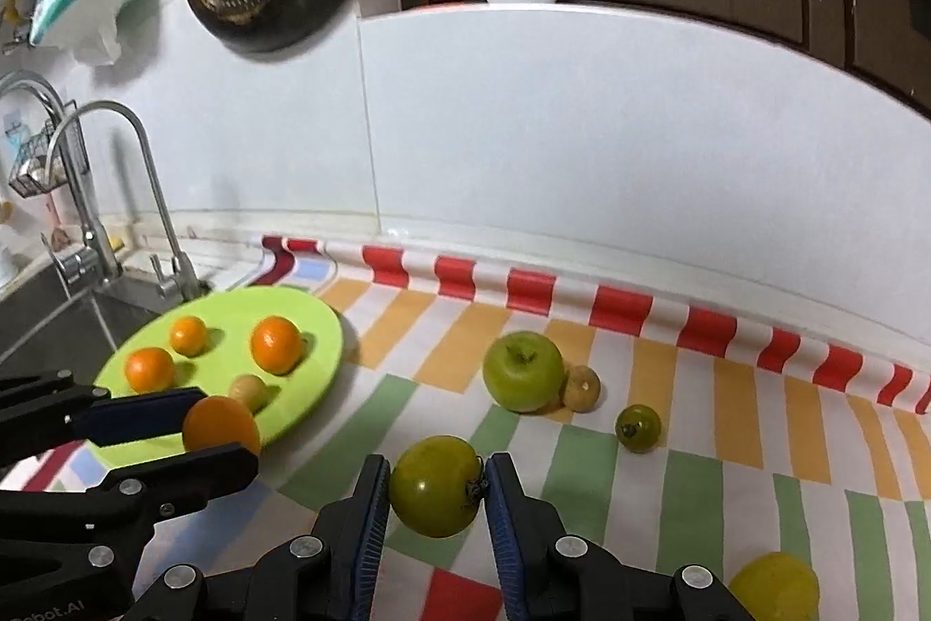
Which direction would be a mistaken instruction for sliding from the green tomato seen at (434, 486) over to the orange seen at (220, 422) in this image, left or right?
right
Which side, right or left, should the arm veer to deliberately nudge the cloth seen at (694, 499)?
right
